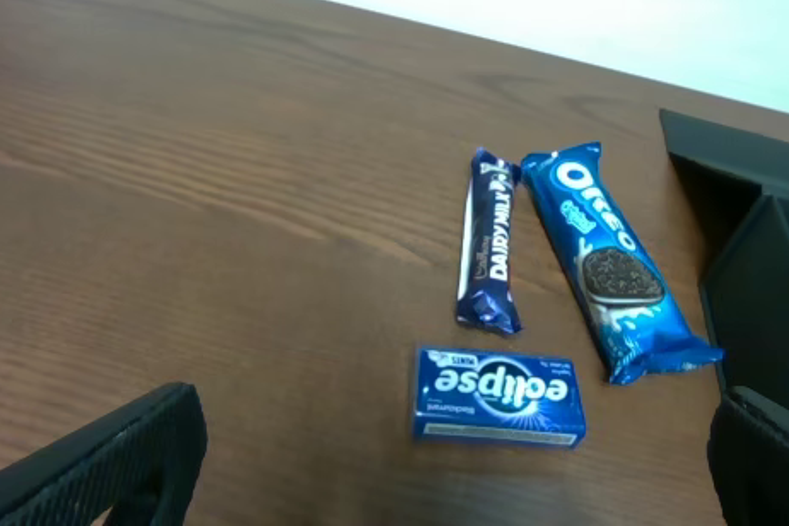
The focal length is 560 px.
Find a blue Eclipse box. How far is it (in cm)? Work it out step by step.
Location: (492, 397)
Endpoints: (415, 392), (580, 402)
Size in the image = √((580 − 415)² + (402 − 392)²) = 165 px
Real size ≈ 7.6 cm
Depth = focal length × real size / size in the image = 560 × 7.6 / 165 = 25.8 cm
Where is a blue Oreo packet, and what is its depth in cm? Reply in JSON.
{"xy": [648, 344], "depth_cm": 27.0}
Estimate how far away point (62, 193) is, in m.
0.316
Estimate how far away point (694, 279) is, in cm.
36.5
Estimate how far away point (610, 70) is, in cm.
59.3
